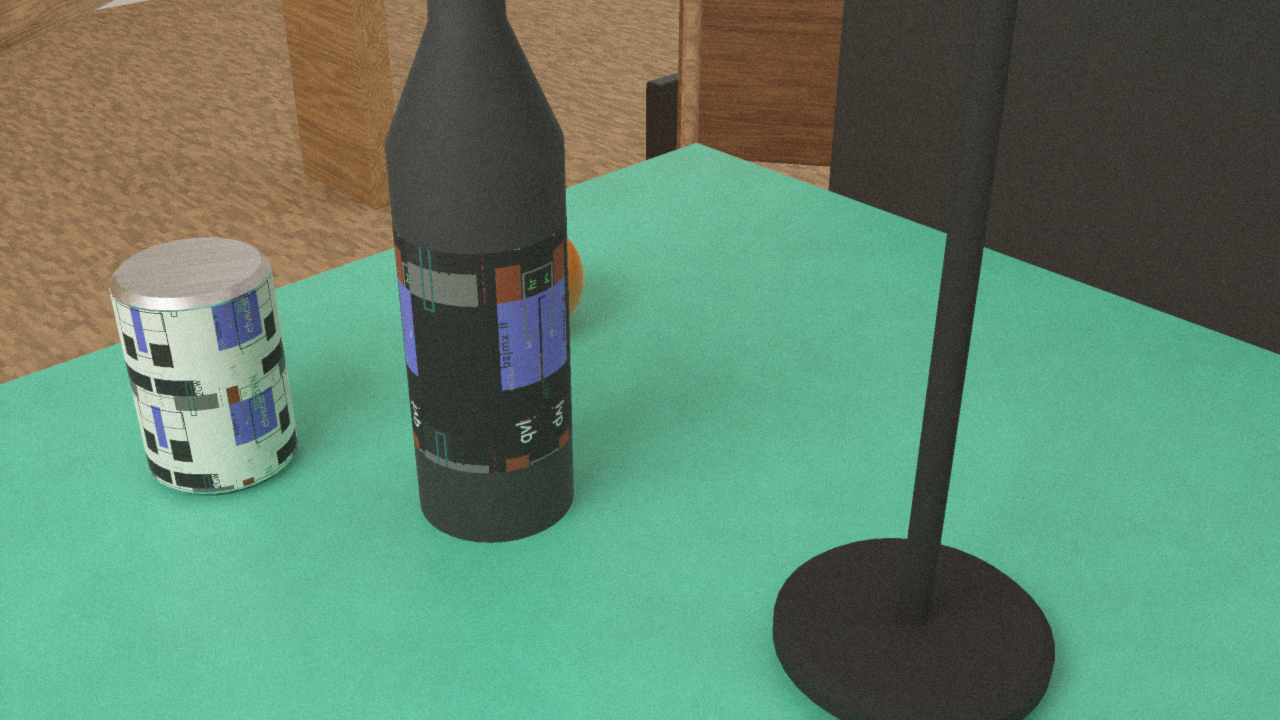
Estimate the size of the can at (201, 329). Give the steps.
True size ≈ 12.6 cm
Edges: (181, 240), (237, 491)
Size in pixels = √((237 − 181)² + (491 − 240)²) = 257 px
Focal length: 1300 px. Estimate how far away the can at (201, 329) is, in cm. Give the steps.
Depth = focal length × true size / size in pixels = 1300 × 12.6 / 257 = 63.7 cm
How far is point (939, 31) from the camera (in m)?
1.098
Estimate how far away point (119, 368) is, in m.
0.753
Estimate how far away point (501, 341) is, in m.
0.562
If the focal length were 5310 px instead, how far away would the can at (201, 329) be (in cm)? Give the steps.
Depth = focal length × true size / size in pixels = 5310 × 12.6 / 257 = 260.3 cm
